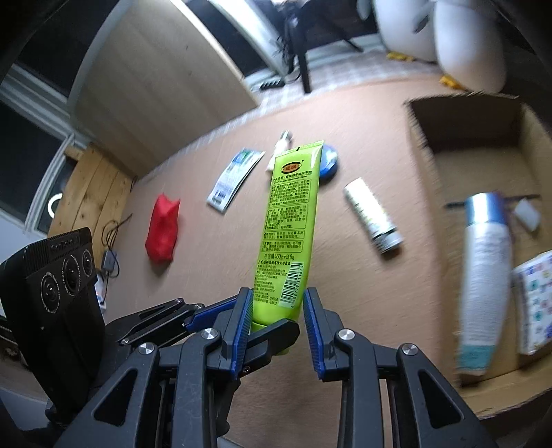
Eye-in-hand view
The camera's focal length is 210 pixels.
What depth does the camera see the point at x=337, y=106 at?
I'd estimate 0.268m.

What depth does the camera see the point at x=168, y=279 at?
I'd estimate 0.333m.

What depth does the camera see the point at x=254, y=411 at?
I'd estimate 0.179m.

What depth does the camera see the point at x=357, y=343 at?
I'd estimate 0.069m.

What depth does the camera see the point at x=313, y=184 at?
I'd estimate 0.142m.

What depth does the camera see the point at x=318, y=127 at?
I'd estimate 0.270m.

